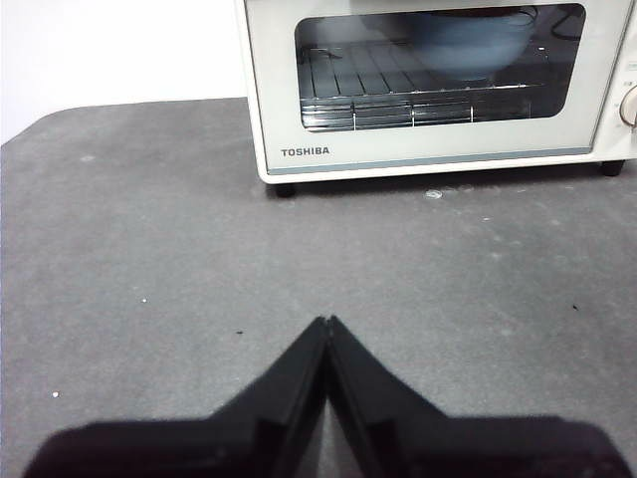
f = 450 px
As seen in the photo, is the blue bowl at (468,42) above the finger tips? Yes.
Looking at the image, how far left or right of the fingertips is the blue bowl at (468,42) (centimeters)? Approximately 10.8 centimeters right.
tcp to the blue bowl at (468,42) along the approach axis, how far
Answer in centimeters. 27.6 centimeters in the pointing direction.
